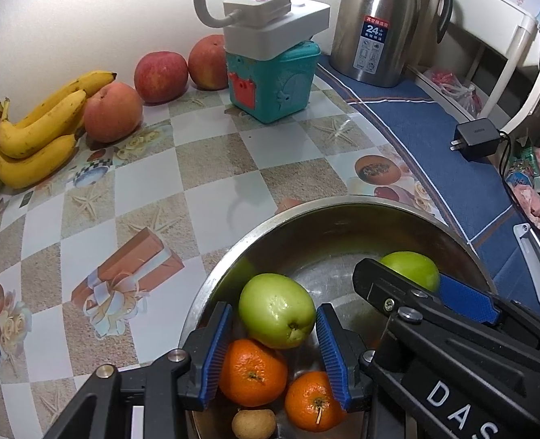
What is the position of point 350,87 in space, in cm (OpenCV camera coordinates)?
(11.7, -19.8, 31.7)

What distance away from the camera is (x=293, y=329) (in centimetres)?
10.0

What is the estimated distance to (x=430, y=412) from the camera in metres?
0.033

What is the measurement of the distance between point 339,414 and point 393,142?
270 mm

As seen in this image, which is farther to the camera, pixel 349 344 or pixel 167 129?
pixel 167 129

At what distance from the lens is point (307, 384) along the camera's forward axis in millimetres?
109

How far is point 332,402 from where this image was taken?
99 mm

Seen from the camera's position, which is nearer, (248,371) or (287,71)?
(248,371)

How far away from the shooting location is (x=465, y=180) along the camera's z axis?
0.771ft

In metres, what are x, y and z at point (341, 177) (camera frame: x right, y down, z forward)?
(0.064, -0.039, 0.217)

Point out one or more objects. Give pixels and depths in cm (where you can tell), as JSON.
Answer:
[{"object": "table", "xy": [76, 217], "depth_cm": 18.3}, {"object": "small tan fruit", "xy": [252, 425], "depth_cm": 9.8}, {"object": "white power strip", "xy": [275, 18]}, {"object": "big steel bowl", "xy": [307, 217], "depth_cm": 15.7}, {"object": "teal box", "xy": [271, 78], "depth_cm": 20.4}, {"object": "pale green fruit", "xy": [277, 309], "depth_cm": 9.9}]

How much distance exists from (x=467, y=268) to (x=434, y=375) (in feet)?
0.521

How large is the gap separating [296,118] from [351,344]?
243mm

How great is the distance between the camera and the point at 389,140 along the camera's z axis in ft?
0.835

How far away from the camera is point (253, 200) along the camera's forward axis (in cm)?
19.7

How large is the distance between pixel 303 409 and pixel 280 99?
0.252m

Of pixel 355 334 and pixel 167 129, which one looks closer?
pixel 355 334

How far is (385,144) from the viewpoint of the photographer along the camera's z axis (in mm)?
246
